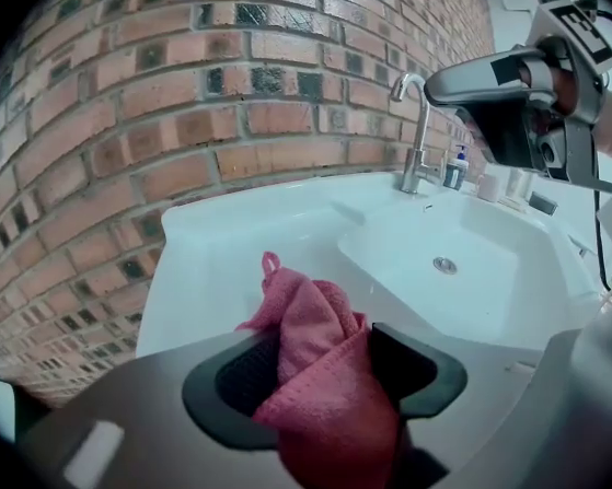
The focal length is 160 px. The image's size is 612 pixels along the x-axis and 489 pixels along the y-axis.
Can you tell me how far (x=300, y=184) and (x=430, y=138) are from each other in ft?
1.602

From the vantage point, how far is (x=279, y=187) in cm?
27.9

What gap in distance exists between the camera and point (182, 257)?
191 millimetres

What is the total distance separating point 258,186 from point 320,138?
142 mm

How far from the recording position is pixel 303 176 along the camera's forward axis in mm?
300

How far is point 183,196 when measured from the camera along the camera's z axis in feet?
0.730

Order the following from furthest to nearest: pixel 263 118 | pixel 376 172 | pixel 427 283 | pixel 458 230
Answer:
pixel 458 230 → pixel 376 172 → pixel 427 283 → pixel 263 118

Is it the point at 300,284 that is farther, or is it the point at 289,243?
the point at 289,243

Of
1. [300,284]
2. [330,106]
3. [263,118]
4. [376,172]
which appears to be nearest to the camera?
[300,284]

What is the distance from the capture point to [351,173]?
34.3cm

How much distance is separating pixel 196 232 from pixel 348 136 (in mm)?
326

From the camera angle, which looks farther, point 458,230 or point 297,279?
point 458,230

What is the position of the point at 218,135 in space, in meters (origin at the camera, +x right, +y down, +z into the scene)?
(-0.130, -0.159, 0.205)

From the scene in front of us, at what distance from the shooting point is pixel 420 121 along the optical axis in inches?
10.44

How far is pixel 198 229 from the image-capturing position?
0.753ft

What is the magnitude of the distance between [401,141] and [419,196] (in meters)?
0.160

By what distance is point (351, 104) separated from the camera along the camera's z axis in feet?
0.851

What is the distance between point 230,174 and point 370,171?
0.307 metres

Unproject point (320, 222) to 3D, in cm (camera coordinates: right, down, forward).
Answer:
(2.3, -3.6, 26.5)

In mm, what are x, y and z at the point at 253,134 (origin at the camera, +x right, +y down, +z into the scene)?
(-83, -170, 226)

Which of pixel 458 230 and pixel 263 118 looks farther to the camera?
pixel 458 230

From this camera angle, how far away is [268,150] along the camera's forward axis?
0.249m

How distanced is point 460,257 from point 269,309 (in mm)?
481
